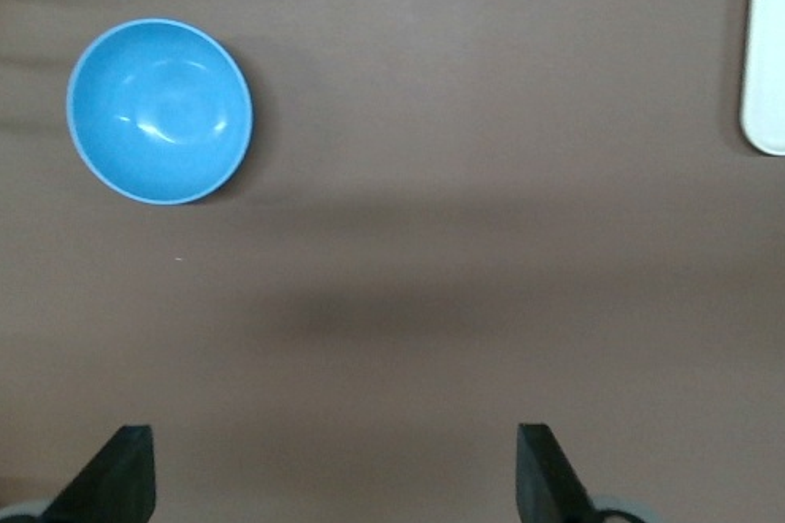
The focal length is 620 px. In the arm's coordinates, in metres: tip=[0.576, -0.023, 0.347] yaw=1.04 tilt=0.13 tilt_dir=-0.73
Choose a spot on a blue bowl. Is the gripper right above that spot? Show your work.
Blue bowl: at (157, 95)
Spot straight below the gripper: (374, 190)
Offset right in the image: about -0.169 m
Offset up in the image: about 0.082 m
Image right, in the arm's axes = (cos(yaw), sin(yaw)) = (cos(1.04), sin(1.04)) = (0.506, 0.862)
Image up, in the arm's axes = (-sin(yaw), cos(yaw)) = (-0.862, 0.506)
Move = offset right * image right + offset up * image up = -0.169 * (0.506, 0.862) + 0.082 * (-0.862, 0.506) = (-0.156, -0.104) m
Goal = tip + move = (0.576, -0.023) + (-0.156, -0.104) = (0.420, -0.127) m
Distance to move = sqrt((-0.156)^2 + (-0.104)^2) = 0.187 m
Lined up (within 0.02 m)? 0.187 >= 0.02, so no
